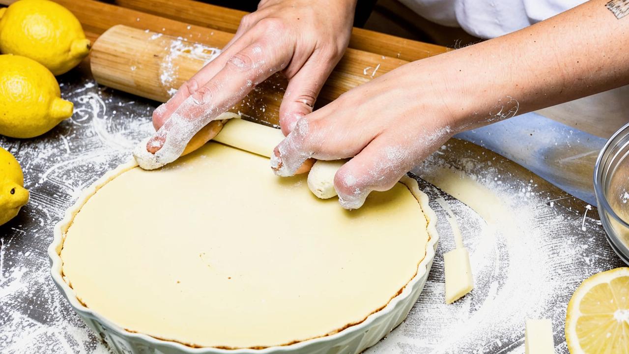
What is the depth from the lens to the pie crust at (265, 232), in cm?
71.9
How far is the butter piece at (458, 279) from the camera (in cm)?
73.8
